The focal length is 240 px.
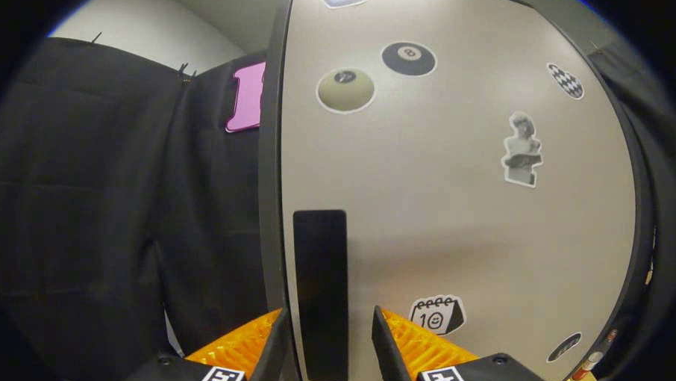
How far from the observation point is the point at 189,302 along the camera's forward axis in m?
0.532

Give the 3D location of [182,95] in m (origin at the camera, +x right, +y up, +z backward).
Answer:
(-0.521, 0.388, -0.650)

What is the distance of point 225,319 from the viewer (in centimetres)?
52.3

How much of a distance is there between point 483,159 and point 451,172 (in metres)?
0.030

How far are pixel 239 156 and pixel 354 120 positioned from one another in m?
0.513

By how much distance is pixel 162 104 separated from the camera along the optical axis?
0.587m

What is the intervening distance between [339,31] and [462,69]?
0.406ft

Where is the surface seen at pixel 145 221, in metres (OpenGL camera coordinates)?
(-0.543, -0.082, -0.527)

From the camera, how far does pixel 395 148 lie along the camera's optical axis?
0.549 ft

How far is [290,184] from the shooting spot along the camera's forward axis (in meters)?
0.178

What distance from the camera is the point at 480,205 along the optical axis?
15.1 centimetres

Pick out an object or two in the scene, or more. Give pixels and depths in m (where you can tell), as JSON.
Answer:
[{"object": "shoe cabinet door", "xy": [449, 183], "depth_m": 0.158}, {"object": "black handle", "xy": [320, 294]}]

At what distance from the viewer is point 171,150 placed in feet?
1.983

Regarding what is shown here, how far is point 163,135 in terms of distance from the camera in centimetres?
59.2

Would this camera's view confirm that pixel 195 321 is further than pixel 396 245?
Yes

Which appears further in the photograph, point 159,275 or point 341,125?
point 159,275

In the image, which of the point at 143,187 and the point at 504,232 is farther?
the point at 143,187

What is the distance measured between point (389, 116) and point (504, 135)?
102 mm
